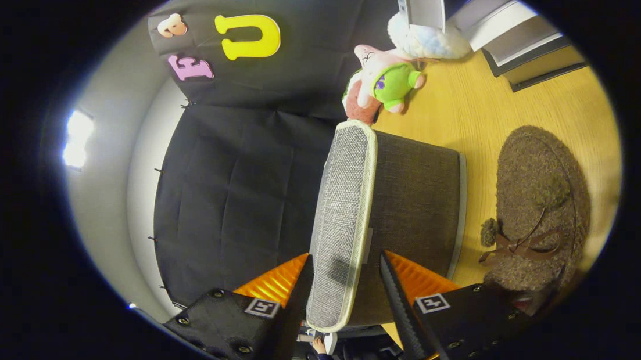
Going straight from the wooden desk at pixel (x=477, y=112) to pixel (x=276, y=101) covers 108.9 centimeters.
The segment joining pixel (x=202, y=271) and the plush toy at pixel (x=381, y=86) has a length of 148.2 centimeters.
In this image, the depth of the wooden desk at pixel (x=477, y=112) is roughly 17.1 centimeters.
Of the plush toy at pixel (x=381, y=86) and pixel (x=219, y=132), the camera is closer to the plush toy at pixel (x=381, y=86).
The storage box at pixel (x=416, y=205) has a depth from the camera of 17.7 centimeters.
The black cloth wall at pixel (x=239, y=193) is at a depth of 110.6 centimeters.
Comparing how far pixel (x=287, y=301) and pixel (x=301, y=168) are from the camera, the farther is pixel (x=301, y=168).
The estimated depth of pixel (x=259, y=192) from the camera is 110.7 centimeters.
